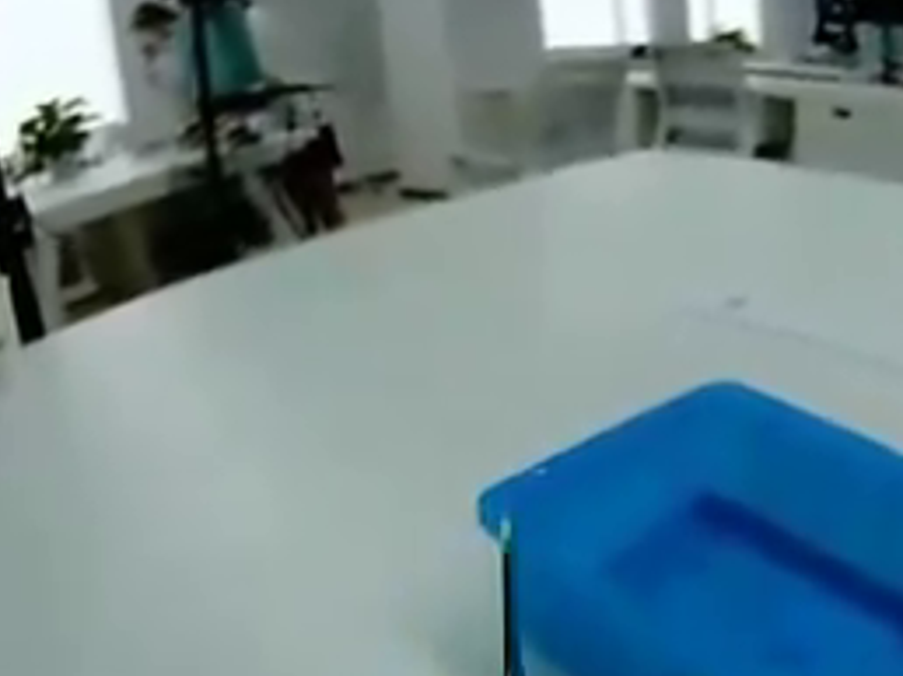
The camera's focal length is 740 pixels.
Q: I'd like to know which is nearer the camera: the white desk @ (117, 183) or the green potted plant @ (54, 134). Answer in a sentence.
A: I'd say the white desk.
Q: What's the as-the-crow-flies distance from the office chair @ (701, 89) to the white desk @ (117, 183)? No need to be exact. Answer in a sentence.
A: I get 215 cm.
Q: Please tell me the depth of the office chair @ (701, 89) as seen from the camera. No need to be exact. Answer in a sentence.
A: It's roughly 266 cm from the lens.
